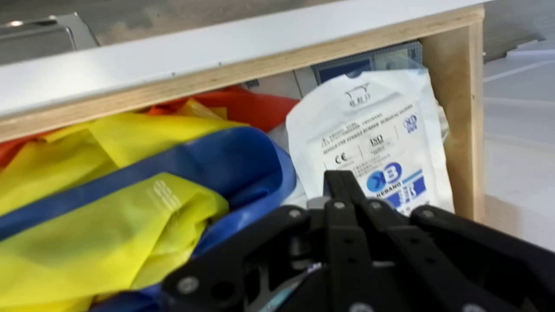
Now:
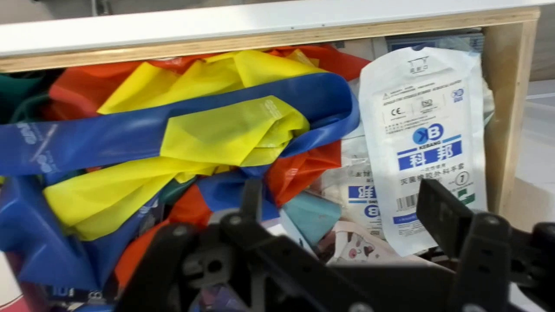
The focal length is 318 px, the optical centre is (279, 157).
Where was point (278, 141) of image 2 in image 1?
[182, 241]
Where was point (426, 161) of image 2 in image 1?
hidden
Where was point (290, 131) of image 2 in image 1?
[200, 221]
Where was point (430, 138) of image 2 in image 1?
[387, 181]
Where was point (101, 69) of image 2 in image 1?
out of view
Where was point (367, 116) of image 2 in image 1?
[305, 171]
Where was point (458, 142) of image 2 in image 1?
[420, 178]
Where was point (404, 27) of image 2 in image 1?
[332, 50]
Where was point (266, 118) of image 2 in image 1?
[156, 211]
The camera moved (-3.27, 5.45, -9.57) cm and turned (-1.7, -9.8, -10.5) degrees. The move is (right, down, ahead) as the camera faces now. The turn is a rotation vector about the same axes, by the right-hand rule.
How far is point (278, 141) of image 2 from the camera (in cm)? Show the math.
Match in image 1: (182, 241)
Lens distortion: small
Corrected for the turn = (182, 241) rotated by (1.7, 9.8, 10.5) degrees = (227, 215)
Shift in y = 215 - 141 = 74 px
Pixels from centre = 215 - 157 = 58 px
Depth = (focal length * move down - pixels from centre * move ahead) / shift = (318 * 5.45 - 58 * (-9.57)) / 74 = (1733.1 - (-555.06)) / 74 = 2288.16 / 74 = 30.9 cm
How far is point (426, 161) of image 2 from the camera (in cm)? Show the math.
Match in image 1: hidden, so can't triangulate
Depth ≈ 35.8 cm
